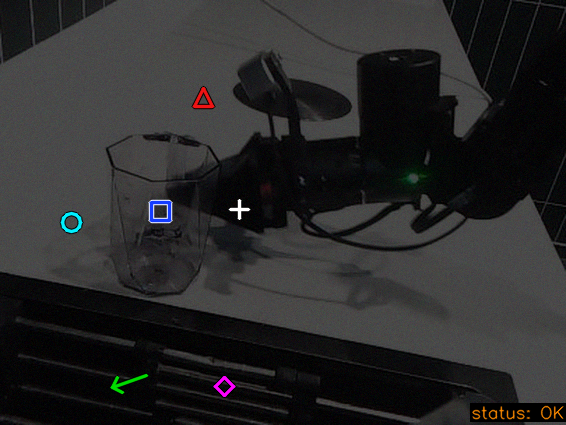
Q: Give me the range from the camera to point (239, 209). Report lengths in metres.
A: 0.506
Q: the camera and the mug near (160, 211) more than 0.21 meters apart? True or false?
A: true
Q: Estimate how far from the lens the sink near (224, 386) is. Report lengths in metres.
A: 0.430
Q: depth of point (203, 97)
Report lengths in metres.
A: 0.854
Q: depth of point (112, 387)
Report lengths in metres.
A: 0.444
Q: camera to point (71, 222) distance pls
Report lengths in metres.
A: 0.543
